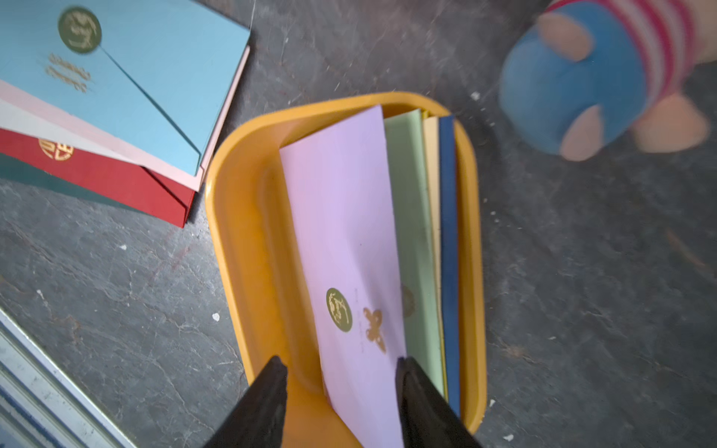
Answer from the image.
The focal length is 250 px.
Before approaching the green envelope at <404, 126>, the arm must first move 3.1 cm to the right and 7.1 cm up.
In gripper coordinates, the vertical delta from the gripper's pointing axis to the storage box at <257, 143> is 5.9 cm up.
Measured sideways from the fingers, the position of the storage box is 5.7 cm to the left.
